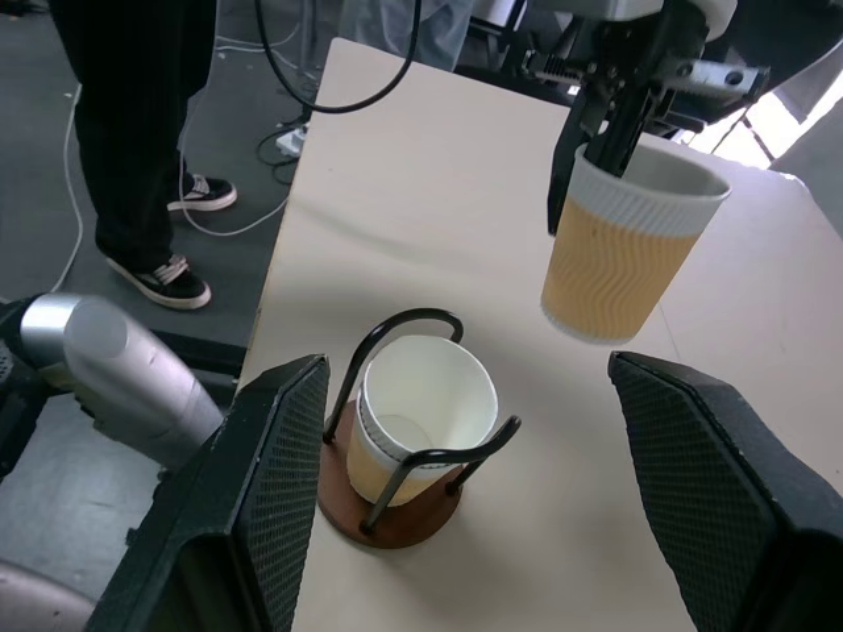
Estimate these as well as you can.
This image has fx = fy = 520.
Let me know the length of the cup at [627, 233]. Use cm. Just the number.
10.3
Please tell me the depth of the cup at [627, 233] as seen from the camera. Use cm. Just the number.
23.3
Looking at the picture, what's the actual width of the cup at [627, 233], in cm? Just the number.
6.1
